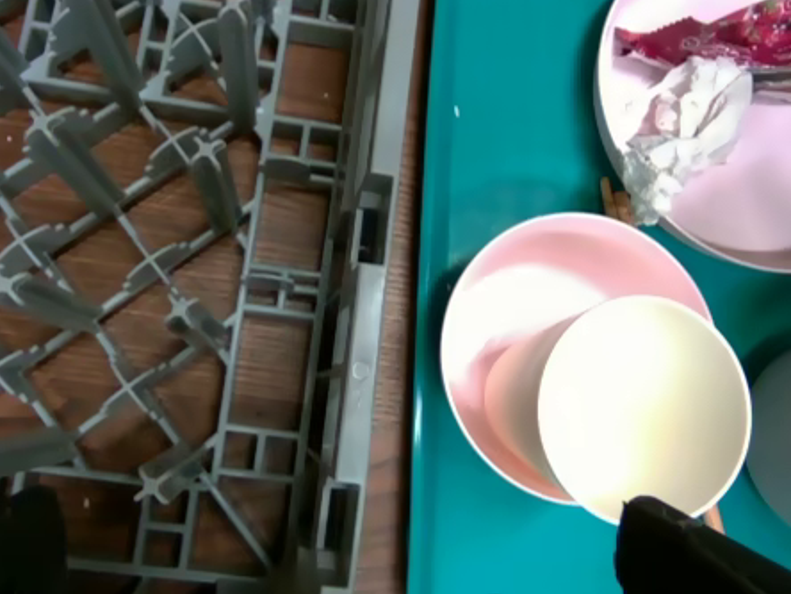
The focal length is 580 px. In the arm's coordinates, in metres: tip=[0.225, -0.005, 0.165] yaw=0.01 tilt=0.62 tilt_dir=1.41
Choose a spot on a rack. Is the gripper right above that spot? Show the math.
Rack: pixel (369, 259)
Going straight down, the gripper lands at: (296, 445)
Gap right in the picture ≈ 0.019 m
Gap up in the picture ≈ 0.065 m
Picture right, in the arm's axes = (cos(yaw), sin(yaw)) = (cos(0.01), sin(0.01)) = (1.000, 0.010)
Picture up, in the arm's axes = (-sin(yaw), cos(yaw)) = (-0.010, 1.000)
Move = gap right × picture right + gap up × picture up = 0.019 × (1.000, 0.010) + 0.065 × (-0.010, 1.000) = (0.018, 0.065) m
Target = tip + move = (0.225, -0.005) + (0.018, 0.065) = (0.243, 0.060) m
Length of the move = √(0.018² + 0.065²) = 0.067 m
Lined up (within 0.02 m)? 0.067 ≥ 0.02, so no
